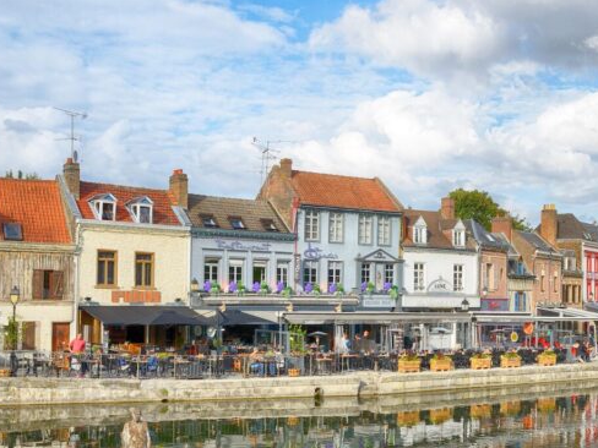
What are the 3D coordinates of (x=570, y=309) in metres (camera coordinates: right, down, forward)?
(19.27, 6.02, 61.35)

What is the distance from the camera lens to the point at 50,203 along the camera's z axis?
141 feet

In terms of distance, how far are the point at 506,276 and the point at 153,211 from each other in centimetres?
2522

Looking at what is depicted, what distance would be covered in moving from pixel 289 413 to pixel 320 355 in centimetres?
494

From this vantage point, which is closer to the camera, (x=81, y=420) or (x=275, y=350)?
(x=81, y=420)

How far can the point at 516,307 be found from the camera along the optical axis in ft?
194

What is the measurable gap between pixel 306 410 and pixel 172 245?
12291 millimetres

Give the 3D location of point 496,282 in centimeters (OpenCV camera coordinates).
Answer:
(1297, 380, 5722)

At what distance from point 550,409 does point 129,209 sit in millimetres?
21687

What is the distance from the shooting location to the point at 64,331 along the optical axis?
134 ft

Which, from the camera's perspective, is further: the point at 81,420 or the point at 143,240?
the point at 143,240

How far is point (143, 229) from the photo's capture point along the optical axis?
141ft

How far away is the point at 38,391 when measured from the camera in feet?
111

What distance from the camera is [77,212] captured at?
41888mm

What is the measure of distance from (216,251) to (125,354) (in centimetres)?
934

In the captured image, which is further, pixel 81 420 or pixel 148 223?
pixel 148 223

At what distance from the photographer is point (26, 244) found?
40.1 metres

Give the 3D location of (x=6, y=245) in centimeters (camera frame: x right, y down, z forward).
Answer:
(-1245, 98, 3987)

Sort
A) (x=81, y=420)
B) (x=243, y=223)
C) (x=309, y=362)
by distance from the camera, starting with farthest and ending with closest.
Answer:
1. (x=243, y=223)
2. (x=309, y=362)
3. (x=81, y=420)

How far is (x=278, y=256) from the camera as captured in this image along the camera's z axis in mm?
46827

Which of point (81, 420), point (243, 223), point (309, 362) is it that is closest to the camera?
point (81, 420)

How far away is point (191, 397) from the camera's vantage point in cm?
3559

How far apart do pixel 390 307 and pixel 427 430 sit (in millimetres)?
18754
